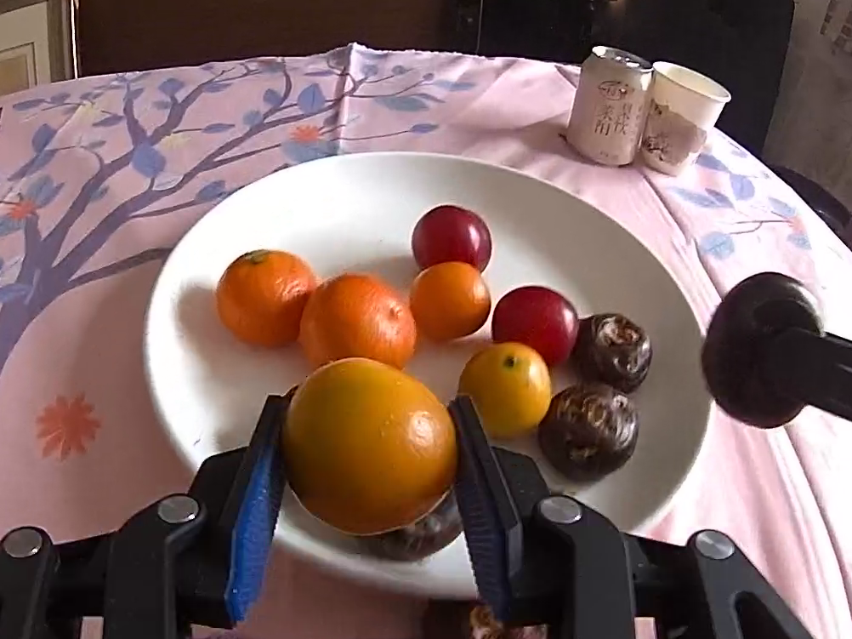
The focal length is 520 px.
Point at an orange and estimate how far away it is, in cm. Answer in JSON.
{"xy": [366, 438], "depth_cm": 9.5}
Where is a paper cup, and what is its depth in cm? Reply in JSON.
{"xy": [688, 100], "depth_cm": 34.5}
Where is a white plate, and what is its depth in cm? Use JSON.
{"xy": [343, 212], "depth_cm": 29.9}
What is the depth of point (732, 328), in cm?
12.1
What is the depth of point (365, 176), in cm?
31.1
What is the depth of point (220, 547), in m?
0.072
